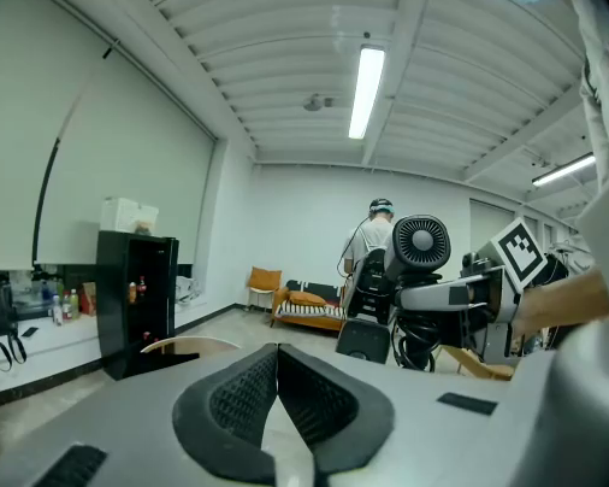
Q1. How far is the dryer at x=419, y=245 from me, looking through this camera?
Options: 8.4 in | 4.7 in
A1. 8.4 in

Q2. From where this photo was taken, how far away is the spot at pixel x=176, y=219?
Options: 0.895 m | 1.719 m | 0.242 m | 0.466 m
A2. 1.719 m

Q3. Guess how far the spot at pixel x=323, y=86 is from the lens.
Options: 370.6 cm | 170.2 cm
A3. 170.2 cm

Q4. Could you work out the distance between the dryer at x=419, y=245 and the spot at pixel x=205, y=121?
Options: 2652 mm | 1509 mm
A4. 2652 mm

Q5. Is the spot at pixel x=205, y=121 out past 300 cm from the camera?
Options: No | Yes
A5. No

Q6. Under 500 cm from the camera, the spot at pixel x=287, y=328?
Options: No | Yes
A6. Yes

